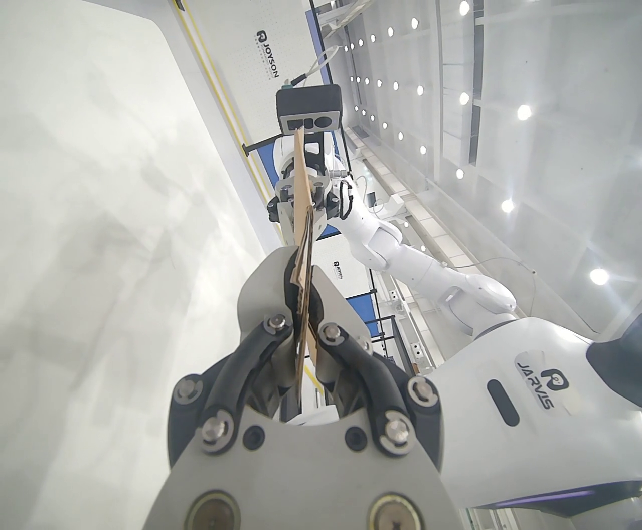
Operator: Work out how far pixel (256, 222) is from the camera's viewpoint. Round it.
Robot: Close to 261cm.
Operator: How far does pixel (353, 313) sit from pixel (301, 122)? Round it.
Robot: The distance is about 23cm.
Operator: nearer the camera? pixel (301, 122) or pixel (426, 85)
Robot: Pixel (301, 122) is the nearer one.
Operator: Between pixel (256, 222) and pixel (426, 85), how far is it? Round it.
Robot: Approximately 500cm.
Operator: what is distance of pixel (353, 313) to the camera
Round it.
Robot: Roughly 10cm from the viewpoint.
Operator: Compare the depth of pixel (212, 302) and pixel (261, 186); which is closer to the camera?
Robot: The nearer one is pixel (212, 302).
